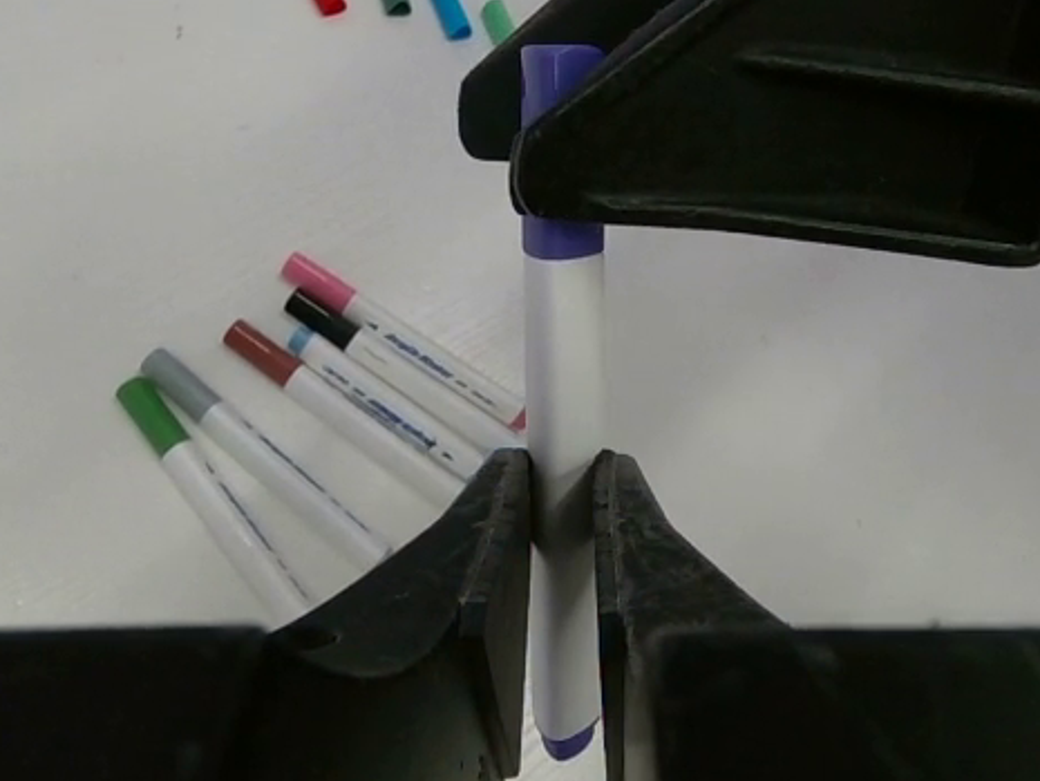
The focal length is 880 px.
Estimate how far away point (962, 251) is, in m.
0.134
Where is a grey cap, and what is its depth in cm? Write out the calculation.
Location: (162, 368)
Edges: (150, 356), (207, 409)
Span in the image = sqrt((207 - 150)^2 + (409 - 356)^2) = 78 px
Actual span: about 3.0 cm
Distance = focal length * actual span / span in the image = 880 * 3.0 / 78 = 33.8 cm
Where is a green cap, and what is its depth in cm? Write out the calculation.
Location: (162, 430)
Edges: (128, 381), (174, 446)
Span in the image = sqrt((174 - 128)^2 + (446 - 381)^2) = 80 px
Actual span: about 3.0 cm
Distance = focal length * actual span / span in the image = 880 * 3.0 / 80 = 33.0 cm
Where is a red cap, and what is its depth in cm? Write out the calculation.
Location: (247, 341)
Edges: (231, 330), (292, 375)
Span in the image = sqrt((292 - 231)^2 + (375 - 330)^2) = 76 px
Actual span: about 3.0 cm
Distance = focal length * actual span / span in the image = 880 * 3.0 / 76 = 34.7 cm
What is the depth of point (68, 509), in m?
0.307
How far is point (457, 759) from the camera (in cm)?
7.0
